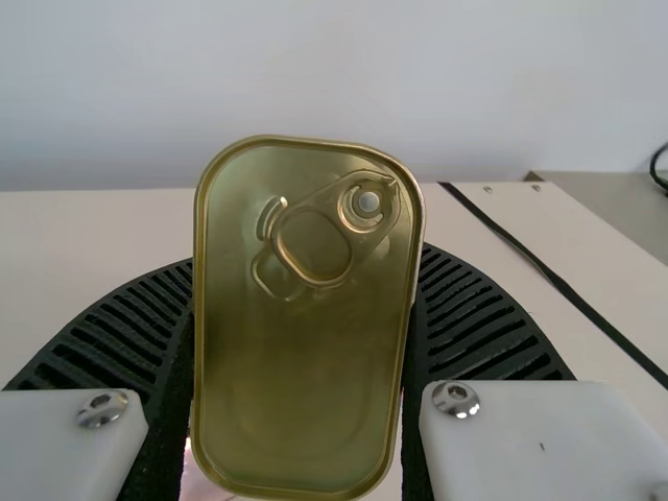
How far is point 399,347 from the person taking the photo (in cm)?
10.0

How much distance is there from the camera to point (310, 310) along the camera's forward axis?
0.098 meters

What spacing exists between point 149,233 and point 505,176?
0.634 m

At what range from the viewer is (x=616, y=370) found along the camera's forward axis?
1.221ft

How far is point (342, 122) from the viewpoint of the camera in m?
0.453

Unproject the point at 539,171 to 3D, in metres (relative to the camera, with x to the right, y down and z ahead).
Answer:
(0.399, -0.141, 0.788)

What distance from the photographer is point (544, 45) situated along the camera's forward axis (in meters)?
0.541

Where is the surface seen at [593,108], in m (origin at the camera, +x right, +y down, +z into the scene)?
(0.465, -0.244, 0.724)

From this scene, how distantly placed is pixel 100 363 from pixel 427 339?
67 millimetres

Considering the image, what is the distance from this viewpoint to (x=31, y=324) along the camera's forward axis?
0.222 meters

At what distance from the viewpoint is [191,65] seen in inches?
13.01

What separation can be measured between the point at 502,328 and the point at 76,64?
333 mm

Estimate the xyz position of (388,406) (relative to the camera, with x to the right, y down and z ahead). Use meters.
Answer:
(0.014, 0.041, 0.102)

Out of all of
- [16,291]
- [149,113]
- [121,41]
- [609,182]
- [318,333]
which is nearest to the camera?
[318,333]

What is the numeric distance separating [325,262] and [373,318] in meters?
0.018

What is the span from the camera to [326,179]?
0.307ft

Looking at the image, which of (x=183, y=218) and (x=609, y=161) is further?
(x=609, y=161)

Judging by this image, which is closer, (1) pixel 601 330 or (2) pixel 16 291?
(2) pixel 16 291

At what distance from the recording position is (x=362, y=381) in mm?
101

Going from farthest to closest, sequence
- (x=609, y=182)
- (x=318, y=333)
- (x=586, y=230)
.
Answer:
(x=609, y=182), (x=586, y=230), (x=318, y=333)

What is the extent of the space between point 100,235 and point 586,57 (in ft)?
2.262

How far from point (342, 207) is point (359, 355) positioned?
36 millimetres

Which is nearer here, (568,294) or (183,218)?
(183,218)
